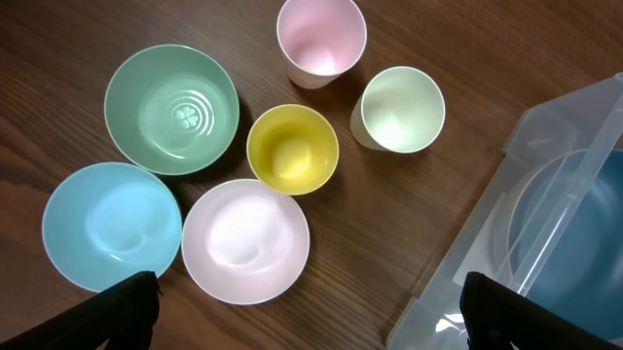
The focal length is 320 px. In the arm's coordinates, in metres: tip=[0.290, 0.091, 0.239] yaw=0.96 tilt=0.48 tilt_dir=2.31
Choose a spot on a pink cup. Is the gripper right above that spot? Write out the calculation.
Pink cup: pixel (321, 24)
Spot straight below the gripper: (284, 210)
Offset right in the picture ≈ 0.035 m
Offset up in the picture ≈ 0.188 m
Picture right, in the arm's axes = (cos(yaw), sin(yaw)) = (cos(0.96), sin(0.96)) = (0.574, 0.819)
Picture up, in the arm's axes = (-sin(yaw), cos(yaw)) = (-0.819, 0.574)
Move = offset right × picture right + offset up × picture up = 0.035 × (0.574, 0.819) + 0.188 × (-0.819, 0.574) = (-0.134, 0.137) m
New position = tip + move = (0.290, 0.091) + (-0.134, 0.137) = (0.156, 0.228) m
Distance to move = √((-0.134)² + 0.137²) = 0.192 m
Lined up (within 0.02 m)? 0.192 ≥ 0.02, so no
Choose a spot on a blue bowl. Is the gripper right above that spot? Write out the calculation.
Blue bowl: pixel (111, 227)
Spot straight below the gripper: (284, 210)
Offset right in the picture ≈ -0.179 m
Offset up in the picture ≈ -0.019 m
Picture right, in the arm's axes = (cos(yaw), sin(yaw)) = (cos(0.96), sin(0.96)) = (0.574, 0.819)
Picture up, in the arm's axes = (-sin(yaw), cos(yaw)) = (-0.819, 0.574)
Move = offset right × picture right + offset up × picture up = -0.179 × (0.574, 0.819) + (-0.019) × (-0.819, 0.574) = (-0.087, -0.158) m
New position = tip + move = (0.290, 0.091) + (-0.087, -0.158) = (0.203, -0.067) m
Distance to move = √((-0.087)² + (-0.158)²) = 0.180 m
Lined up (within 0.02 m)? 0.180 ≥ 0.02, so no
